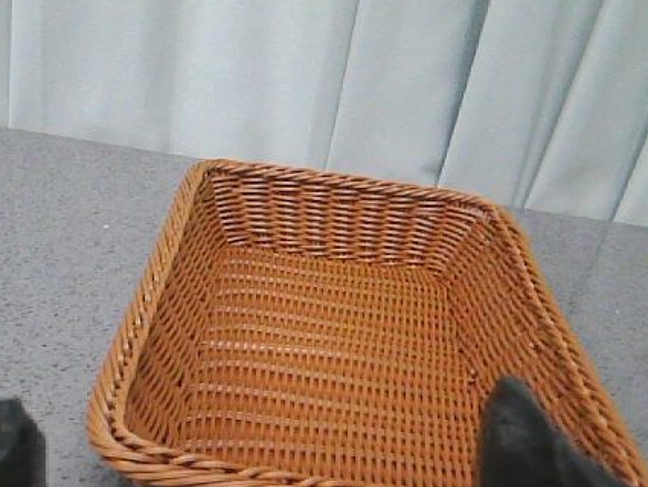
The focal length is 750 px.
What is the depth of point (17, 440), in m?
0.095
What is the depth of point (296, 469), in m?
0.375
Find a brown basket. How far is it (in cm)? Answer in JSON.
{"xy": [324, 325], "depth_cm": 49.3}
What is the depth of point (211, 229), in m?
0.545
